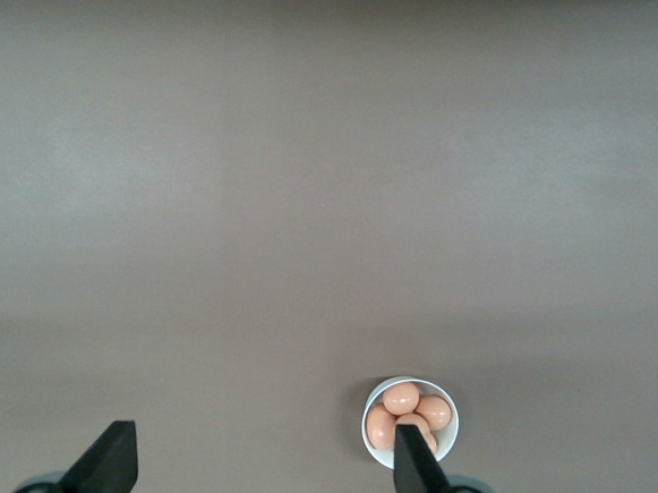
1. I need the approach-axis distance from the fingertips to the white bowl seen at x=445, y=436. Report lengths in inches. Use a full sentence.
The axial distance from the jaws to the white bowl seen at x=445, y=436 is 14 inches.
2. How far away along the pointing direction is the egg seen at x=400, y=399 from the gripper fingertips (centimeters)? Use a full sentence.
The along-axis distance from the fingertips to the egg seen at x=400, y=399 works out to 34 centimeters.
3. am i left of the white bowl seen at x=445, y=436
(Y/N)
Y.
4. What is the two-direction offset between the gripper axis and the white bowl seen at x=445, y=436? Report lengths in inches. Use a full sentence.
To center the white bowl seen at x=445, y=436 on the tool axis, the gripper moves 8 inches right and 7 inches down.
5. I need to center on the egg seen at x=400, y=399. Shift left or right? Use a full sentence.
Relative to the end effector, the egg seen at x=400, y=399 falls on the right.
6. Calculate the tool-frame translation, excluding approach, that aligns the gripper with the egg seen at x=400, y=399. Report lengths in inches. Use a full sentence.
In the tool frame, pointing the fingers straight at the egg seen at x=400, y=399 calls for a shift of 5 inches right and 5 inches down.
